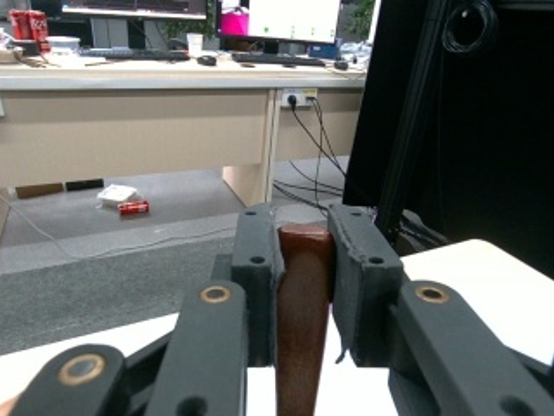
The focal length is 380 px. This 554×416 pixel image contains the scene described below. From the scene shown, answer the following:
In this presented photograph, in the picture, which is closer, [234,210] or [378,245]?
[378,245]

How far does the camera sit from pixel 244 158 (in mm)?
1724

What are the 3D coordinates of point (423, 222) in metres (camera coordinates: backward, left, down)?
(-1.640, -0.633, 0.064)

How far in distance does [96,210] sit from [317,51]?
1432 millimetres

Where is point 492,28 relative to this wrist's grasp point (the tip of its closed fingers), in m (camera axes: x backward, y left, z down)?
(-1.064, -0.665, -0.568)

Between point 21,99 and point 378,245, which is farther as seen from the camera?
point 21,99

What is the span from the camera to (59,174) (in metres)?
1.397

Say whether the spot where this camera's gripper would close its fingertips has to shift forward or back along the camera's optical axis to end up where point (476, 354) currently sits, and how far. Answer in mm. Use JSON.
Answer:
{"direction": "back", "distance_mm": 58}

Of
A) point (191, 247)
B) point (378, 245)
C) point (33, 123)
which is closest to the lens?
point (378, 245)

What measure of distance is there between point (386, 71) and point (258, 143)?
2.017ft

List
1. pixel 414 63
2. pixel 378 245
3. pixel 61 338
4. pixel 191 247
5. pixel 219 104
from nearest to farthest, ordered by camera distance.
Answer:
pixel 378 245 < pixel 61 338 < pixel 414 63 < pixel 219 104 < pixel 191 247

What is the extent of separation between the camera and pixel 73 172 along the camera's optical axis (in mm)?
1416

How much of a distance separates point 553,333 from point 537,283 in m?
0.104

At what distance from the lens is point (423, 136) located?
1.500m

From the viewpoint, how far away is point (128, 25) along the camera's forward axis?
68.88 inches

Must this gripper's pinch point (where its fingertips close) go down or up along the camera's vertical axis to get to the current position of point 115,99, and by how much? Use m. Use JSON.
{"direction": "up", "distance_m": 0.401}

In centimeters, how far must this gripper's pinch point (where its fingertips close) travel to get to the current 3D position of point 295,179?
230.6

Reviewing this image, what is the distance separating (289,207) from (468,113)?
3.315 ft

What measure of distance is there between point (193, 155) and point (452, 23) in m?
1.087

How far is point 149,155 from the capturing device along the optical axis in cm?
151.5

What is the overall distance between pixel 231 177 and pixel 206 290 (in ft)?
7.092

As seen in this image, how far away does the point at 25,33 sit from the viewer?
4.744ft

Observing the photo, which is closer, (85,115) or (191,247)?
(85,115)

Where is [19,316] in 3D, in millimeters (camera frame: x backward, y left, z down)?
(-1233, 866, 365)

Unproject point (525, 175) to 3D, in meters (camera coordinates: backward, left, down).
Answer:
(-1.229, -0.806, -0.104)

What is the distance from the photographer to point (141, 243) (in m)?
1.673

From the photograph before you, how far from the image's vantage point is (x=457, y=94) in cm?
136.7
